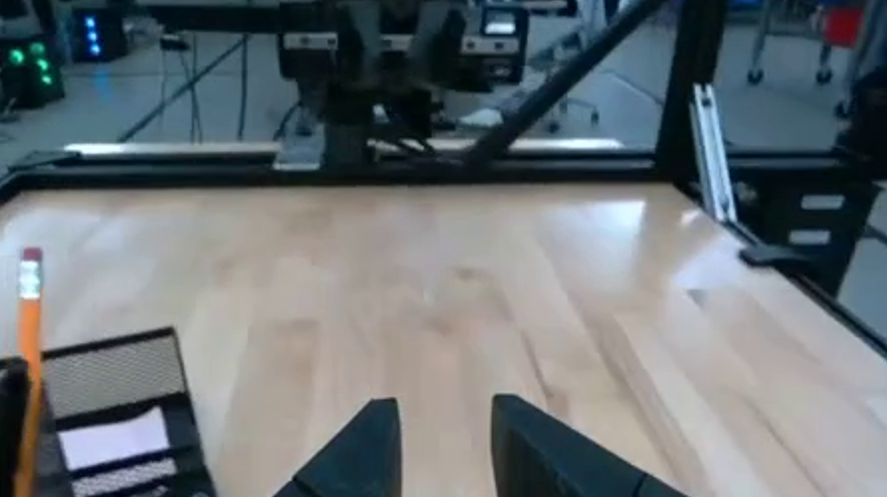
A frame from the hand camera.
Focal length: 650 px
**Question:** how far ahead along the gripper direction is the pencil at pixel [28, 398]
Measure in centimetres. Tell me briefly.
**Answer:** Roughly 10.4 centimetres ahead of the tips.

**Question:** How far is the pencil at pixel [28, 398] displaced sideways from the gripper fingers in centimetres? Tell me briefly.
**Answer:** 13.4 centimetres to the left, more or less.

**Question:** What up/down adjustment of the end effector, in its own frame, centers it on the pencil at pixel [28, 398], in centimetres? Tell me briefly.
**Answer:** It's 5.3 centimetres down.

